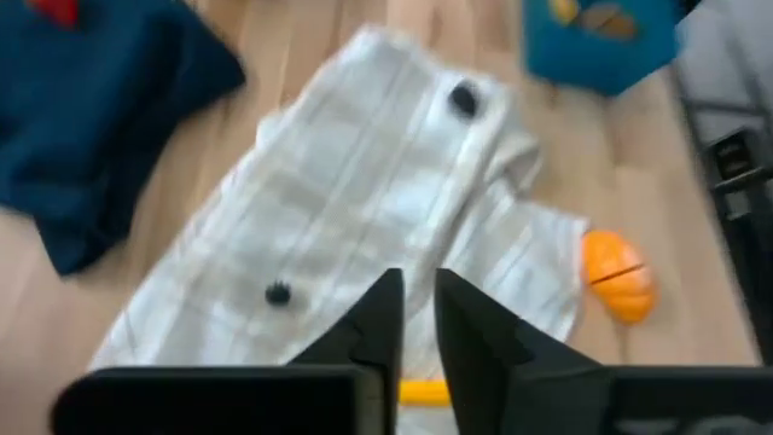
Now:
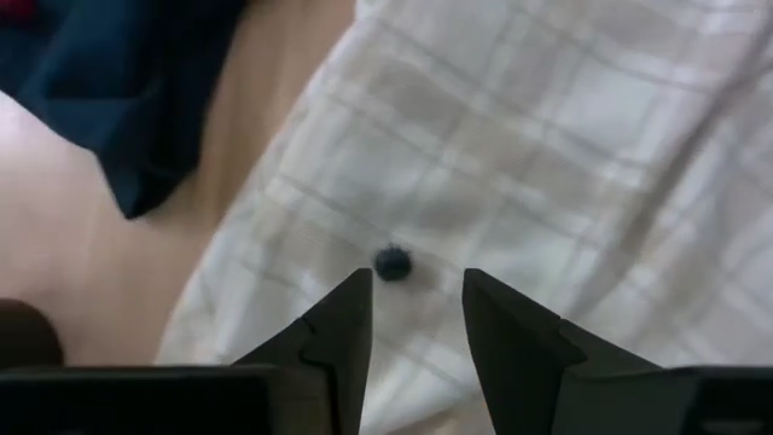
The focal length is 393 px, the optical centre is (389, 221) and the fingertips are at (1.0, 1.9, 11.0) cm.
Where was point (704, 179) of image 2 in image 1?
[466, 241]
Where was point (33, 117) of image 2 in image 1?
out of view
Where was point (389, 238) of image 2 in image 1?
[276, 278]
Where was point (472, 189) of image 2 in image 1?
[331, 247]
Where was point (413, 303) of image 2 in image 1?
[292, 322]
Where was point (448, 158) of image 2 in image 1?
[315, 228]
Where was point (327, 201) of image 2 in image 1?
[234, 254]
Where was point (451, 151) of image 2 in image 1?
[317, 224]
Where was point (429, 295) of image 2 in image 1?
[302, 316]
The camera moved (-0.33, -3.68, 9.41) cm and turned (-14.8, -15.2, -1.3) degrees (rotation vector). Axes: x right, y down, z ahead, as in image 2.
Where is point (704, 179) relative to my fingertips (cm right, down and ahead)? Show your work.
Match in image 1: (466, 241)
Lens distortion: small
Without the rotation = (466, 241) rotated by (14.8, 15.2, 1.3) degrees = (587, 138)
Shift in x = 587 - 704 = -117 px
Pixels from centre = 587 - 389 = 198 px
Depth = (focal length * move right - pixels from centre * move ahead) / shift = (393 * (-0.33) - 198 * 9.41) / (-117) = (-129.69 - 1863.18) / (-117) = -1992.87 / (-117) = 17.0 cm
Right of the camera ~ 13.9 cm
Down from the camera ~ -1.9 cm
From the fingertips = (right, down, depth) - fingertips = (13.9, -1.9, 17.0) - (1.0, 1.9, 11.0) = (12.9, -3.8, 6.0) cm
Is that point where the fingertips would close? no
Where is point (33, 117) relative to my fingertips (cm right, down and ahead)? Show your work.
Match in image 1: out of view, so can't triangulate
Depth by eye ~ 21.5 cm
Right of the camera ~ -19.7 cm
Down from the camera ~ -5.8 cm
From the fingertips = (right, down, depth) - fingertips = (-19.7, -5.8, 21.5) - (1.0, 1.9, 11.0) = (-20.7, -7.7, 10.5) cm
Is that point where the fingertips would close? no
